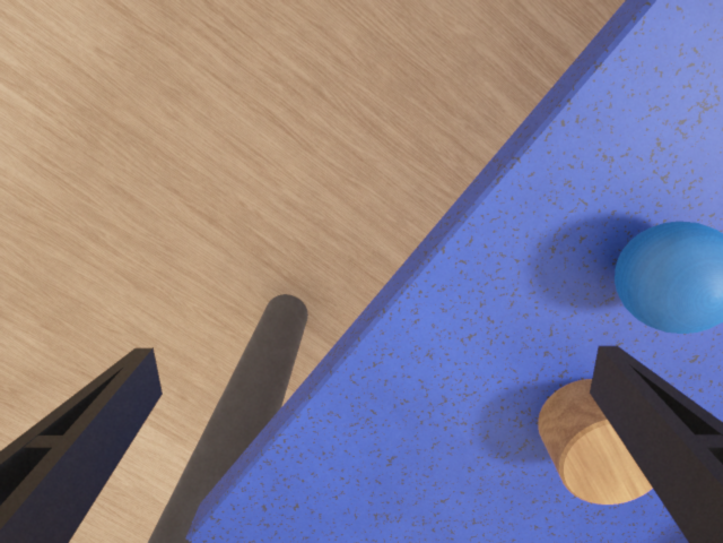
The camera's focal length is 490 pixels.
The cylinder located at <588, 448> and the ball located at <673, 277>: which is further from the camera? Return JSON.
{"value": "cylinder"}
The spot at pixel <113, 320> and the spot at pixel <462, 72>: which is further from the camera? Return JSON.
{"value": "spot at pixel <113, 320>"}
The spot at pixel <397, 3> and the spot at pixel <667, 353>: which is further from the camera? Return JSON.
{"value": "spot at pixel <397, 3>"}
The spot at pixel <268, 386> and the spot at pixel <185, 89>: which is further from the camera? Return JSON.
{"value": "spot at pixel <185, 89>"}
What distance separates the spot at pixel <375, 147> from the camera? Use centimetres. Return JSON.
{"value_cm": 89.8}
Quick check: how far is the ball located at <673, 277> from the cylinder located at <588, 448>? Use centimetres. Return JSON.
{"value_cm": 8.5}
Between the spot at pixel <185, 89> and the spot at pixel <397, 3>, what's the distance? Use centimetres. Return JSON.
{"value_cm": 39.8}
Calculate the distance from the spot at pixel <113, 320> to the spot at pixel <268, 386>. Use centimetres. Return JSON.
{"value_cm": 51.4}
